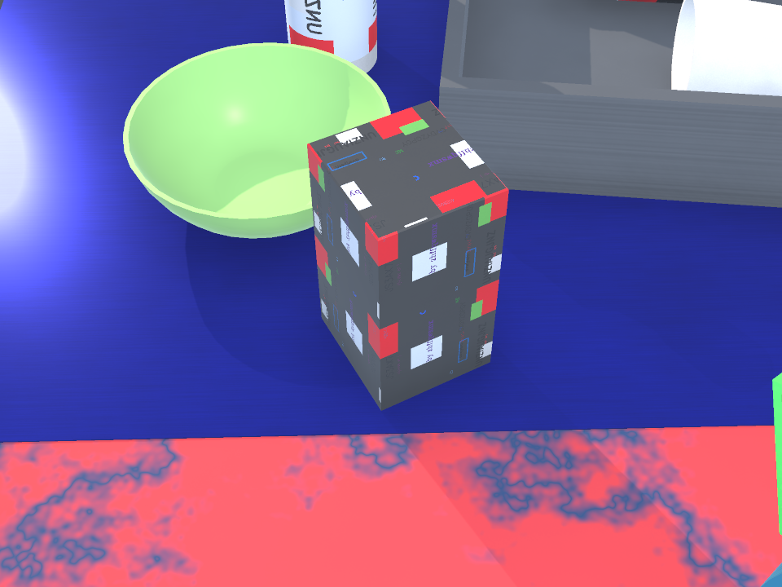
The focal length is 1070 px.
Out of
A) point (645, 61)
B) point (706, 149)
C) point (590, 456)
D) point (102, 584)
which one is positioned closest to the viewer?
point (102, 584)

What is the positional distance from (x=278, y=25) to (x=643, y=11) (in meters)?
0.262

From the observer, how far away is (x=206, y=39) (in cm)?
75.4

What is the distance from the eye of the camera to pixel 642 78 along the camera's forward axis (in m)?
0.718

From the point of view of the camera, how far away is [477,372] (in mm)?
563

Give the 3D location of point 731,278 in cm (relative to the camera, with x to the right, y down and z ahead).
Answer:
(19.3, -0.9, 60.6)

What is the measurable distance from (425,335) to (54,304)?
21.9 centimetres

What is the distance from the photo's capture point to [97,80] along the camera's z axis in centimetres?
72.5

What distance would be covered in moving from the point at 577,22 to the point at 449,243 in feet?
1.139

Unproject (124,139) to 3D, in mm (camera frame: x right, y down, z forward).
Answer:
(-151, -87, 607)

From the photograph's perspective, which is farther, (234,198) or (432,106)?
(234,198)

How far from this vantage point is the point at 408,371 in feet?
1.750

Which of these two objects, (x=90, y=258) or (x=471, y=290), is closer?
(x=471, y=290)

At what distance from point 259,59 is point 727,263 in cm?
30.8

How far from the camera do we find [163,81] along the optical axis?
644 millimetres

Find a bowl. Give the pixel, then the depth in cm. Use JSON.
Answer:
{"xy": [244, 134], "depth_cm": 67.6}

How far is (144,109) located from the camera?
0.632 meters

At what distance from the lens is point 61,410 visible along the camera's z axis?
54.9 cm
